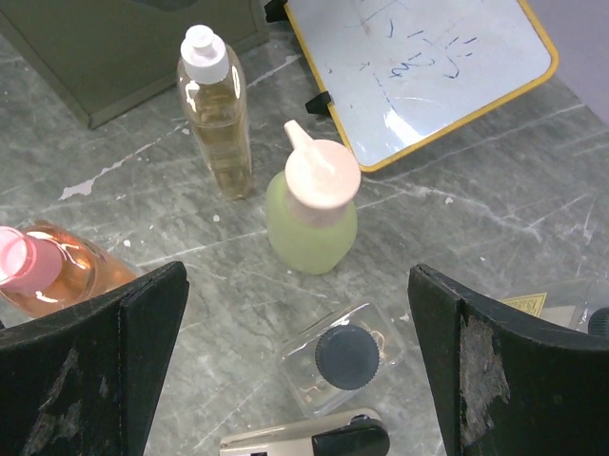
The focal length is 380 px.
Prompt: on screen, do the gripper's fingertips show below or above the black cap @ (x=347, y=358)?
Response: The gripper's fingertips appear above the black cap @ (x=347, y=358) in the shot.

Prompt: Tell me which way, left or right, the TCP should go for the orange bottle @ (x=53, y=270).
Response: It's left for the orange bottle @ (x=53, y=270).

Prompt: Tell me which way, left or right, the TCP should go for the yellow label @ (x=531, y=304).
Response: It's right for the yellow label @ (x=531, y=304).

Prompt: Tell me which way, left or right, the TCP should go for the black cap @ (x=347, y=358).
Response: It's right for the black cap @ (x=347, y=358).

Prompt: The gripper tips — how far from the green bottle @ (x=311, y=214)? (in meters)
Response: The green bottle @ (x=311, y=214) is 0.096 m away.

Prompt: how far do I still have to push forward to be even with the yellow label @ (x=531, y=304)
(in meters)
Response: 0.060 m.

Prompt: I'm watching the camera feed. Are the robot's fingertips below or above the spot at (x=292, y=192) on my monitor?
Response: The robot's fingertips appear below the spot at (x=292, y=192) in the picture.

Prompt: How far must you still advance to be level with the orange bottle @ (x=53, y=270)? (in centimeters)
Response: 2.6 cm.

